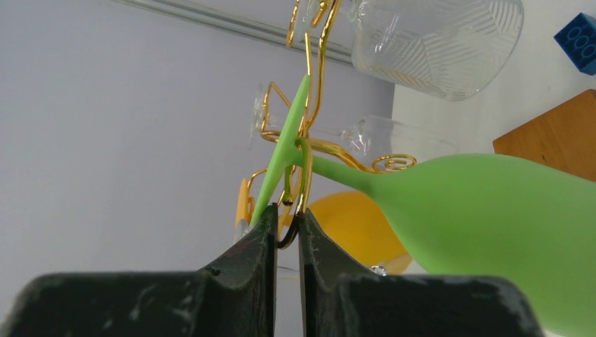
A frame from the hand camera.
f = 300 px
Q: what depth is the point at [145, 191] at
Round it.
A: 63 centimetres
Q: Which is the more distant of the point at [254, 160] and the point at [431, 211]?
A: the point at [254, 160]
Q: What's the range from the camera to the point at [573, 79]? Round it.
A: 35 centimetres
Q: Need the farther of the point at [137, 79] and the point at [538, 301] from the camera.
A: the point at [137, 79]
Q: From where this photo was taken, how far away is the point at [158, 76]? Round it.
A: 65 centimetres
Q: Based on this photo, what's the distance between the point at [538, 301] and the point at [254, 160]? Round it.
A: 61 centimetres
